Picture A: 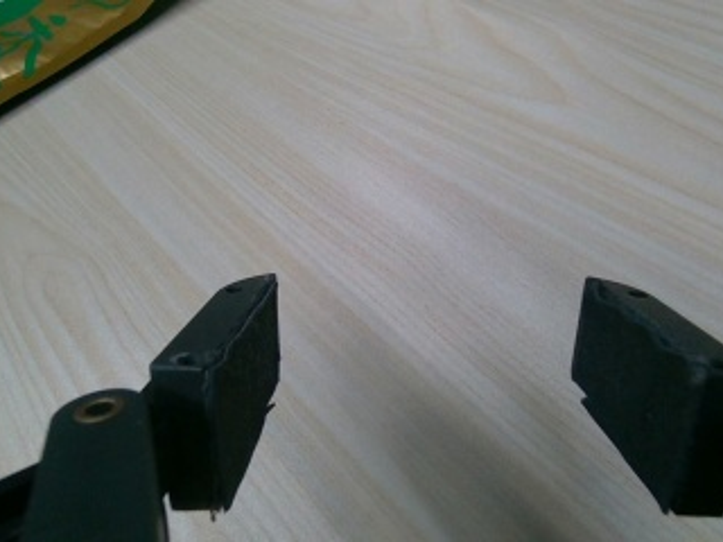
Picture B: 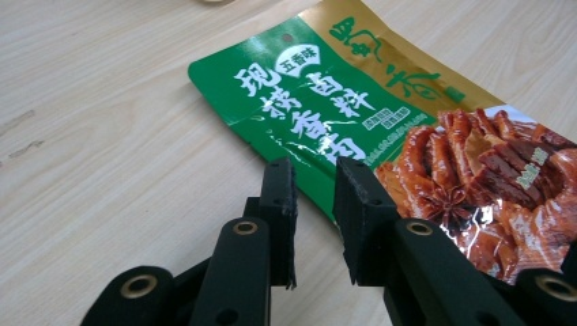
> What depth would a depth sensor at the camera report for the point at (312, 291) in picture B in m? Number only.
0.149
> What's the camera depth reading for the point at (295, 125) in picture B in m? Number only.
0.185
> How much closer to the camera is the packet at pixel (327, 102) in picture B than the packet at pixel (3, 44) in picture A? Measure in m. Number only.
0.047
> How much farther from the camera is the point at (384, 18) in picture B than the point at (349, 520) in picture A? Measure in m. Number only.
0.143
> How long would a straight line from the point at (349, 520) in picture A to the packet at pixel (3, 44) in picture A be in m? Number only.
0.271
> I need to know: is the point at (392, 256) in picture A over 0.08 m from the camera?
yes
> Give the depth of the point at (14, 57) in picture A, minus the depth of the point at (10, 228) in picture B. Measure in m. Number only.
0.082
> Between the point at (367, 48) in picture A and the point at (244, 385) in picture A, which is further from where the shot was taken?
point at (367, 48) in picture A
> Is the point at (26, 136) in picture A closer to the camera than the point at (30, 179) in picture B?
no
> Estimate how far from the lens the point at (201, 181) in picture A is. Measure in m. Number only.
0.183
